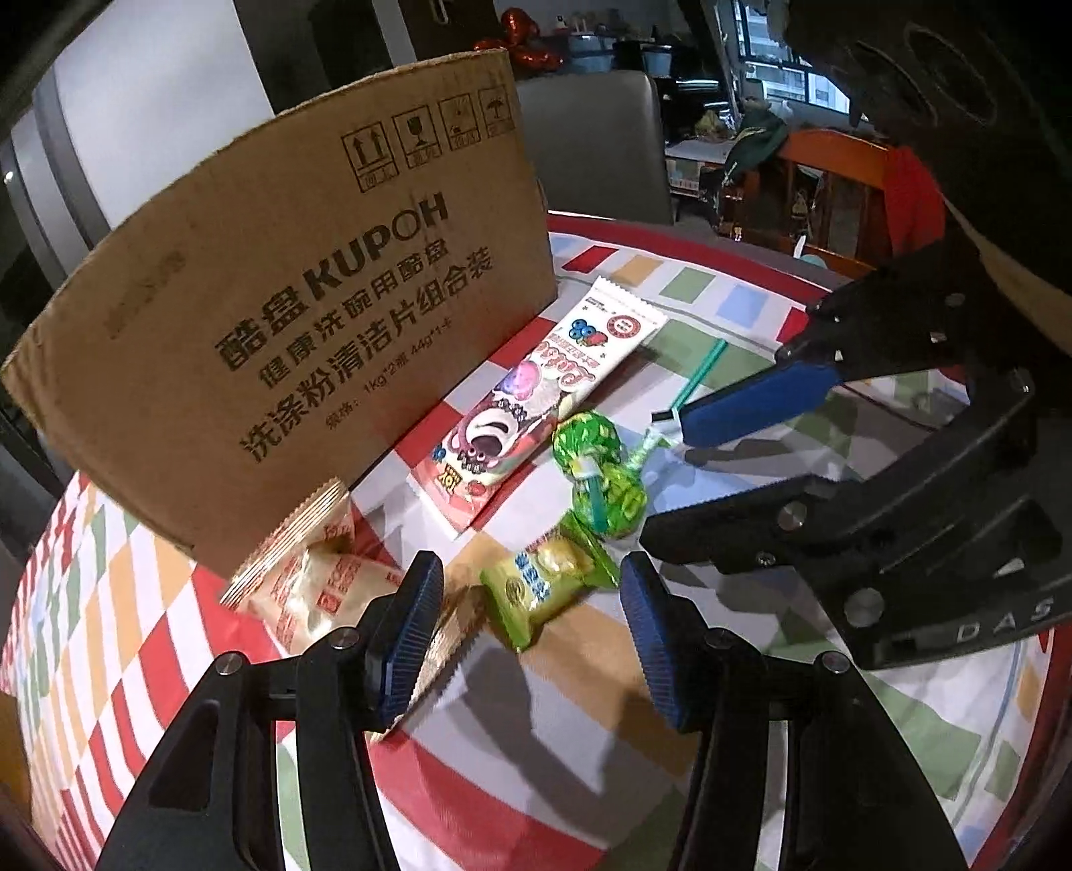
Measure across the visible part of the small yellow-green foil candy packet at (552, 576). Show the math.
Physical size ≈ 4.2 cm
Endpoints: (498, 614), (600, 543)
Size in the image = sqrt((600 - 498)^2 + (614 - 543)^2) = 124 px
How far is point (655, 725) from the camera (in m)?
0.10
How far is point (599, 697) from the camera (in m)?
0.11
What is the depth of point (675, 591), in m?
0.13
